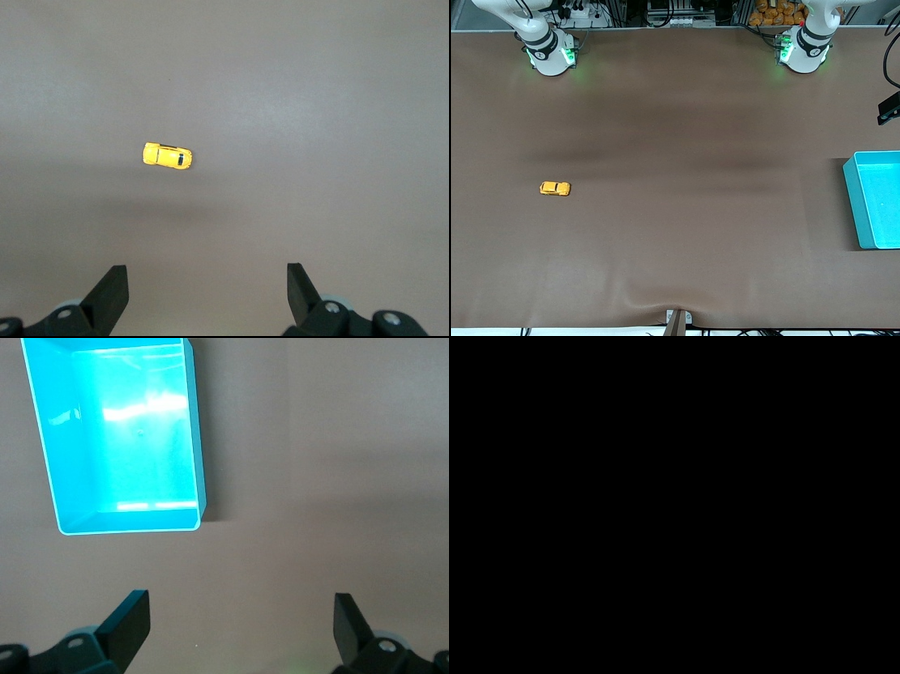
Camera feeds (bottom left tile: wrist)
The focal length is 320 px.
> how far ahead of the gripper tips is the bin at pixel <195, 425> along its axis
38.8 centimetres or so.
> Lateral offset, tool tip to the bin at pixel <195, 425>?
Just about 10.4 centimetres left.
